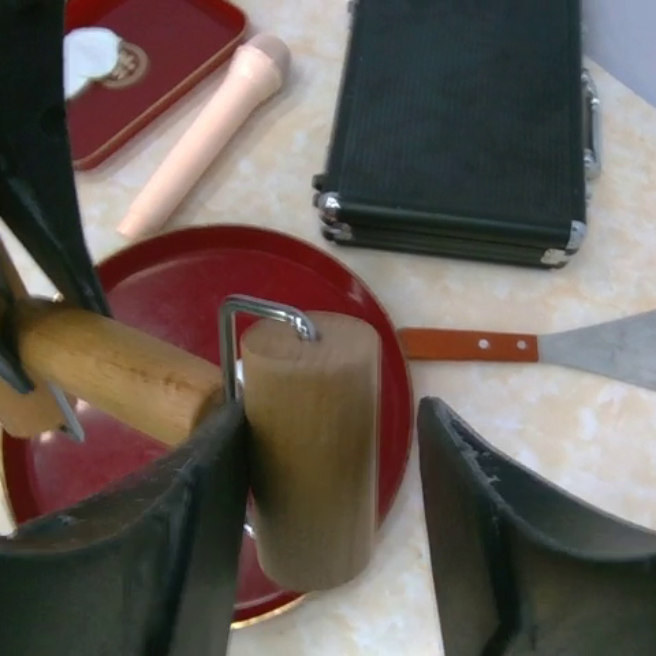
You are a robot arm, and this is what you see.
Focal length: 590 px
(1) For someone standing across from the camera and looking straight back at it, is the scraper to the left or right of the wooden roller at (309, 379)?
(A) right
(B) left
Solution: B
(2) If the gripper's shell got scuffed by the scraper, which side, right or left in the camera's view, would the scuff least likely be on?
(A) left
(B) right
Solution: A
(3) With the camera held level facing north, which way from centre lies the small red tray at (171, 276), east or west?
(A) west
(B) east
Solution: A
